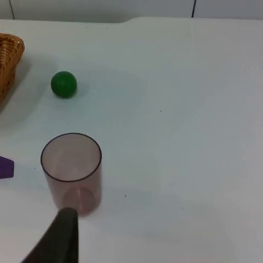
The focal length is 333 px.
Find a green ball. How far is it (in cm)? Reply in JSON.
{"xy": [63, 84], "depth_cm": 55.4}
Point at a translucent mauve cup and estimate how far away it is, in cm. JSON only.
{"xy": [71, 172], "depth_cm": 43.6}
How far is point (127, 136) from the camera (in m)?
0.51
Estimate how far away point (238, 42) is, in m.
0.66
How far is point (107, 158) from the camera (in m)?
0.49
